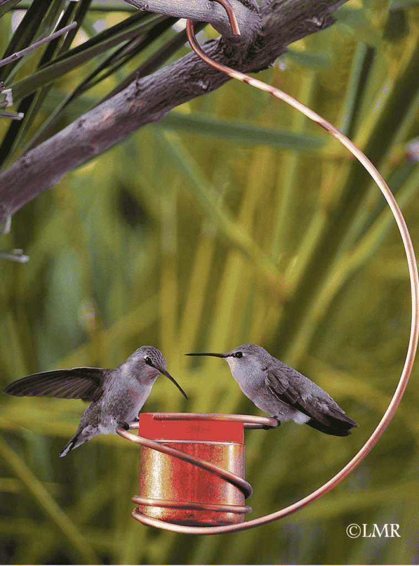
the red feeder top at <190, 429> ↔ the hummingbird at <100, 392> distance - 6.4 centimetres
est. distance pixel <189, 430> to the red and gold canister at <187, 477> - 2.2 centimetres
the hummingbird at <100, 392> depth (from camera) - 33.6 centimetres
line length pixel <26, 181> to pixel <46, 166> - 1.3 centimetres
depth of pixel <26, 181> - 32.8 centimetres
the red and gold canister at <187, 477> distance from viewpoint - 29.7 centimetres
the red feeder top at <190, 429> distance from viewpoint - 29.5 centimetres
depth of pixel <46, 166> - 32.7 centimetres
